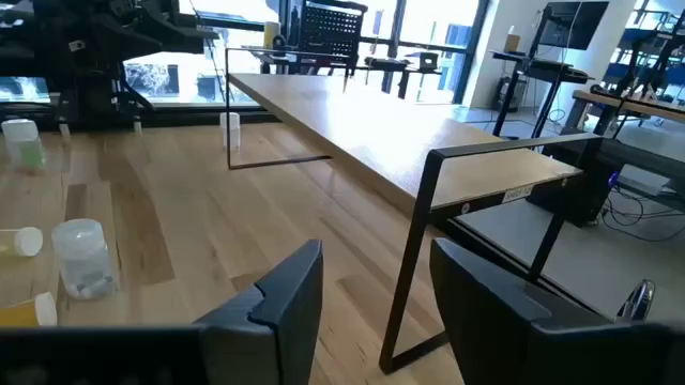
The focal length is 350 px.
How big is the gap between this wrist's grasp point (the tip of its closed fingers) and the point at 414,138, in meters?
0.23

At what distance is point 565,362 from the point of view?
5.0 centimetres

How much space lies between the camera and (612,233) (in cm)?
243.6

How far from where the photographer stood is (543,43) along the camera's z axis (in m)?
3.04

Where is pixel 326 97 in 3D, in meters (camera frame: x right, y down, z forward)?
(-0.028, -0.116, 0.425)

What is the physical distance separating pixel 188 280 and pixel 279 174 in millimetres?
262

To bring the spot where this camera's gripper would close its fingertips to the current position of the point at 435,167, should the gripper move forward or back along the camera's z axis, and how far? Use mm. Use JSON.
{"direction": "forward", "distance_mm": 78}

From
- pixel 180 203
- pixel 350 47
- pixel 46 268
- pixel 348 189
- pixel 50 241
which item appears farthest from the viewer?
pixel 350 47

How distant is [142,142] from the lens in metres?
0.59

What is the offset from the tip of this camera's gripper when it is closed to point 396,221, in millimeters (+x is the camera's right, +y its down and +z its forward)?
(54, 22, 367)

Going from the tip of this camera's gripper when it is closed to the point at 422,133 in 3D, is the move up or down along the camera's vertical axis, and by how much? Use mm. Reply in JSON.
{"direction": "up", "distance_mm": 77}

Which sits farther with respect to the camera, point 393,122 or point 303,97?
point 303,97

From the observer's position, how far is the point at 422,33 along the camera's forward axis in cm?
423.6

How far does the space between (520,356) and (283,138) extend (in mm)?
681

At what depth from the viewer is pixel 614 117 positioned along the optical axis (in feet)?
8.65

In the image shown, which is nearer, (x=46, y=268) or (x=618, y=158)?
(x=46, y=268)

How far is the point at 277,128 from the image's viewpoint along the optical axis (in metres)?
0.76

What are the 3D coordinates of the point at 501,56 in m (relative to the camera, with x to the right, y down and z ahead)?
(1.417, -1.274, 3.212)

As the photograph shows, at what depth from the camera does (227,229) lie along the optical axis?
0.40 metres

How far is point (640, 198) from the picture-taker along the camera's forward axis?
2.80m

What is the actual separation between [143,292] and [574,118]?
3.33 m

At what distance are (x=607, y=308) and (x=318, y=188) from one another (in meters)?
1.87

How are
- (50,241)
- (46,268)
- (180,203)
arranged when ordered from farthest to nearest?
(180,203), (50,241), (46,268)

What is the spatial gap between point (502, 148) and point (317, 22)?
91.64 inches

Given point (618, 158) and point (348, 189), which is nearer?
point (348, 189)

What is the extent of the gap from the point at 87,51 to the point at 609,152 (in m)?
2.90

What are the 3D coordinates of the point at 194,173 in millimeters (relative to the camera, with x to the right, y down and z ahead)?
(-232, -28, 515)
